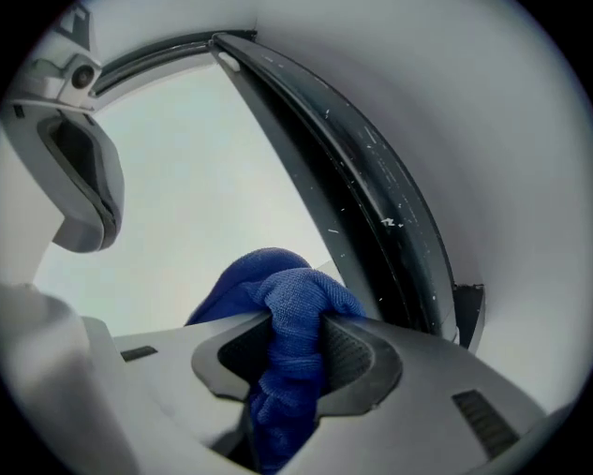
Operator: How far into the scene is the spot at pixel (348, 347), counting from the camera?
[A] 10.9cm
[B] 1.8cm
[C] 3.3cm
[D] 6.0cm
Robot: D
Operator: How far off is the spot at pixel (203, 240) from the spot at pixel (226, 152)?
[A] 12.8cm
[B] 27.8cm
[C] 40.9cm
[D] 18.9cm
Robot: A
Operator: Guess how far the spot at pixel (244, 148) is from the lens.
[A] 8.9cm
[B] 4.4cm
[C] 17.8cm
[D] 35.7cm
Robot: C
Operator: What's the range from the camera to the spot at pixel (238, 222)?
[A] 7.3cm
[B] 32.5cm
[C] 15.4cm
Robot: C
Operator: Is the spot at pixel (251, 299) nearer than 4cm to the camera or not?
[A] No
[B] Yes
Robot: A
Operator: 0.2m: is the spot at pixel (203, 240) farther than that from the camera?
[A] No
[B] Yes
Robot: A
